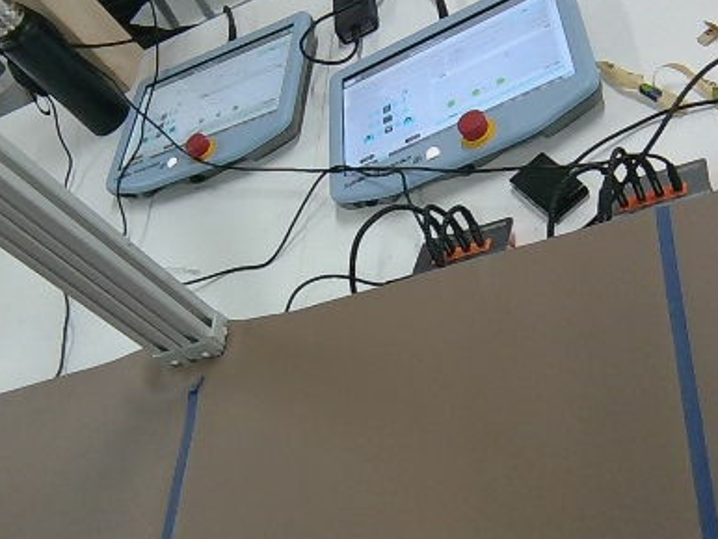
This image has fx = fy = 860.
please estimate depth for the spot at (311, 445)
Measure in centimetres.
63.6 centimetres

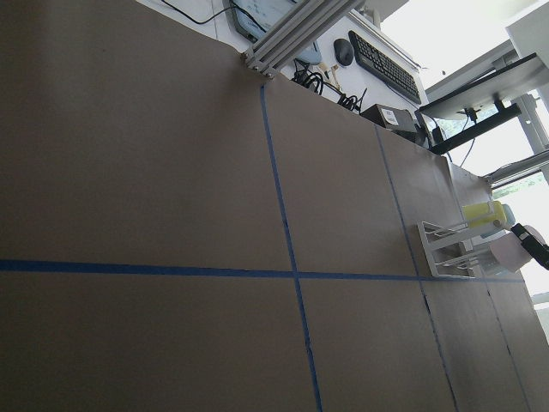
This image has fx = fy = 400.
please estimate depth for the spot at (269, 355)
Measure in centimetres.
50.6 centimetres

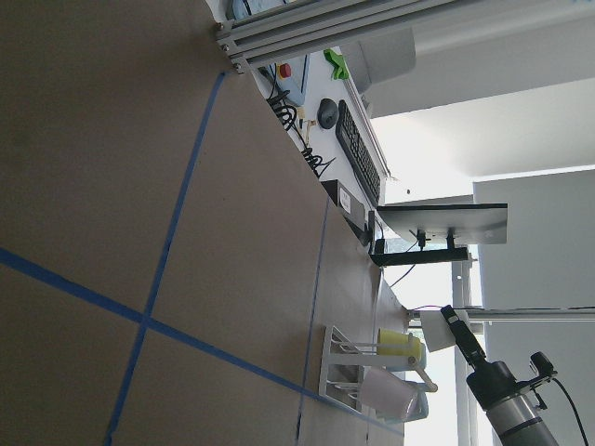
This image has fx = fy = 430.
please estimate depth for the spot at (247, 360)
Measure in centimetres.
58.7 centimetres

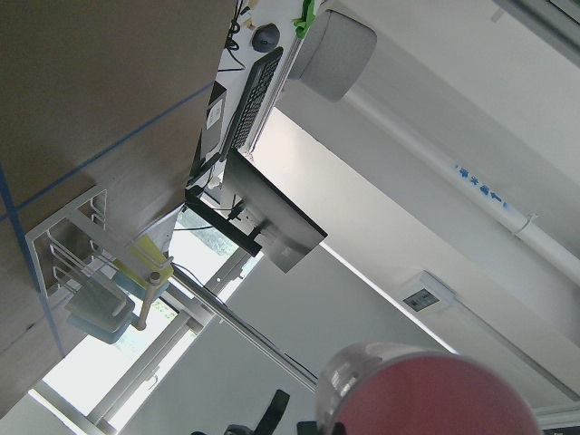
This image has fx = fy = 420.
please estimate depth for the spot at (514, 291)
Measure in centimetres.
234.7 centimetres

